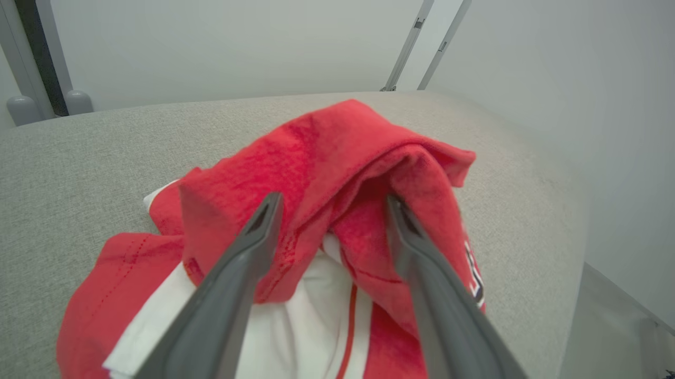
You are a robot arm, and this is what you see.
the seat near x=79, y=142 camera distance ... 0.257 metres
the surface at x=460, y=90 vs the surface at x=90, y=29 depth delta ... 0.574 metres
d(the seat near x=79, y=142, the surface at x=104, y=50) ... 0.313 metres
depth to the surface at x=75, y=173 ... 0.224 metres
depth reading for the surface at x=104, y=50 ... 0.442 metres
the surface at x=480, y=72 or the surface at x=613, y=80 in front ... the surface at x=613, y=80
